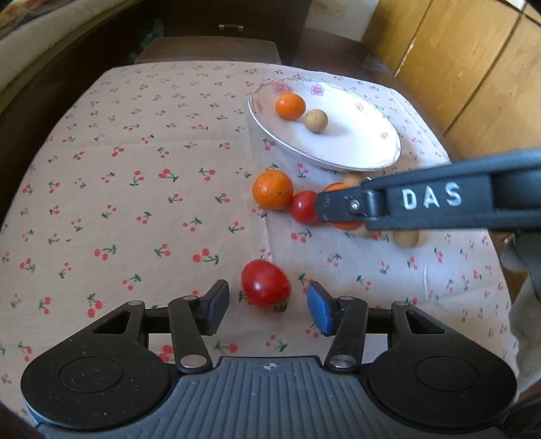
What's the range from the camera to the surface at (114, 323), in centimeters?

Somewhere near 7.8 centimeters.

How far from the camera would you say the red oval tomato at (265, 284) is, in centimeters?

The red oval tomato at (265, 284) sits about 14.6 centimeters away.

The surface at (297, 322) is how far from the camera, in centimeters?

Close to 17.4 centimeters.

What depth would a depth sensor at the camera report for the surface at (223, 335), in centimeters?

Roughly 15.9 centimeters from the viewpoint.

